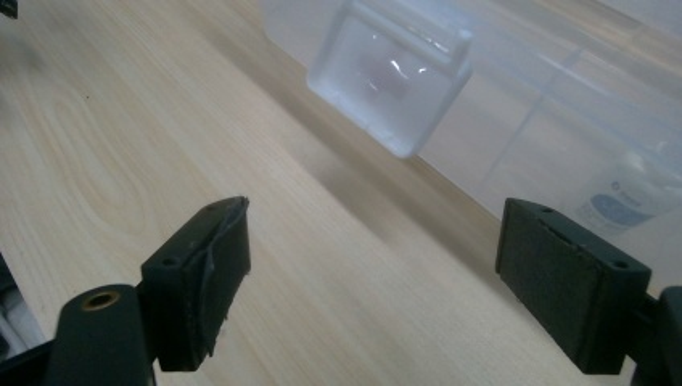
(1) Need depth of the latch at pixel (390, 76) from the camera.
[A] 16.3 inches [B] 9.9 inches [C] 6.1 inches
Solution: [C] 6.1 inches
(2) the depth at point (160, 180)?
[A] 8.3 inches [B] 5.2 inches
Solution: [A] 8.3 inches
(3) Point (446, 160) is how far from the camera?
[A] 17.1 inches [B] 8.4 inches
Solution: [B] 8.4 inches
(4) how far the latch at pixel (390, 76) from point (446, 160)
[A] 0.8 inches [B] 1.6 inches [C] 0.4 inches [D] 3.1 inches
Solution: [D] 3.1 inches
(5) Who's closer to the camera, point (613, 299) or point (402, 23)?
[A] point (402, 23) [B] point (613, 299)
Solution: [B] point (613, 299)
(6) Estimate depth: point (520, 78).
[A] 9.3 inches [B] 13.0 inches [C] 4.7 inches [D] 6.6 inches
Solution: [D] 6.6 inches
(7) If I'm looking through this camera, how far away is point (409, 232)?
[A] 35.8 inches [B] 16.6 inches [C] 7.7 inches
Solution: [C] 7.7 inches
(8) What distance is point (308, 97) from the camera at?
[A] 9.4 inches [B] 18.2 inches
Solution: [A] 9.4 inches
